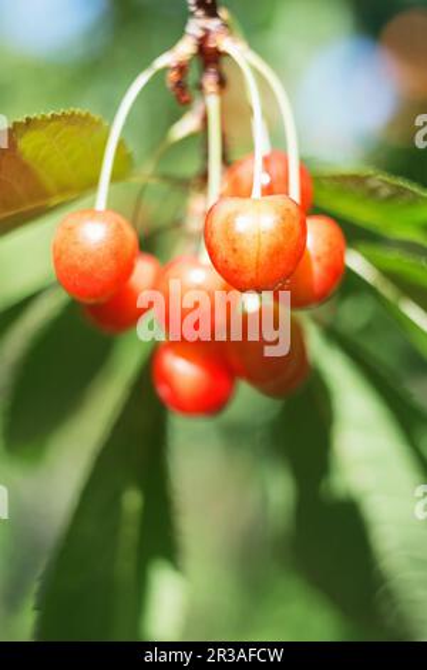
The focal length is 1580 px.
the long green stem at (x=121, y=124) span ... 3.8 centimetres
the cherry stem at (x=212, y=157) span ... 3.8 centimetres
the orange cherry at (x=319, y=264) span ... 2.0 centimetres
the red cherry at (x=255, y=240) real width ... 2.0 centimetres
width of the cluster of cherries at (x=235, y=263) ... 5.9 centimetres
